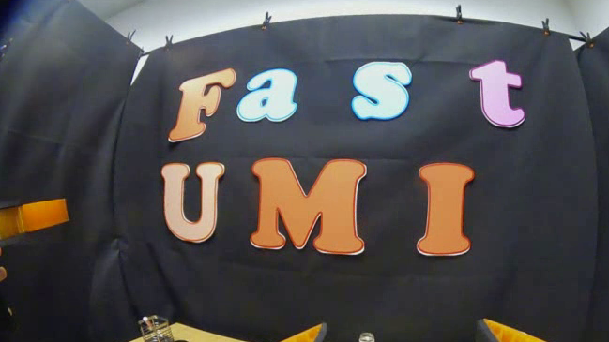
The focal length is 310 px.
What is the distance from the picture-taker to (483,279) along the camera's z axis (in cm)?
70.3

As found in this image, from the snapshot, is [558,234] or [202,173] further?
[202,173]

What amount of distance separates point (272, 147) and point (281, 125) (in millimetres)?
88

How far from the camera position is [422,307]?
0.74 meters

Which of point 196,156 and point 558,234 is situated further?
point 196,156

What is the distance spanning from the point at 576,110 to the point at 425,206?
0.68 m

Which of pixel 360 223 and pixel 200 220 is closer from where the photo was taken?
pixel 360 223

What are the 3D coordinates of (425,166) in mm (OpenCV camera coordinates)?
(350, -19, 822)

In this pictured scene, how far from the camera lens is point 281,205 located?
0.90m

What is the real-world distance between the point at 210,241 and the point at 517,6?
215.3cm

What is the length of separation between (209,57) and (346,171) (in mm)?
853

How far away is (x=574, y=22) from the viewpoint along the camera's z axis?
110.7 centimetres

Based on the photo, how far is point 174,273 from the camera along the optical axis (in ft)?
3.32

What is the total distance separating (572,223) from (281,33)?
1316 millimetres

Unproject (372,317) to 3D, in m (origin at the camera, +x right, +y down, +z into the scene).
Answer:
(0.175, 0.493, 0.779)

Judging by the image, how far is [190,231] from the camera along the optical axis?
1.01m

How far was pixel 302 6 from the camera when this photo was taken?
1602 millimetres

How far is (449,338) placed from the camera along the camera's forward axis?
2.270ft

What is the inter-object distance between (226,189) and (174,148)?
0.34 m

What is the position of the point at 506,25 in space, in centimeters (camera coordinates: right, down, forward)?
(71.3, -68.4, 84.5)

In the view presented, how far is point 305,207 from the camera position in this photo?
88.3cm
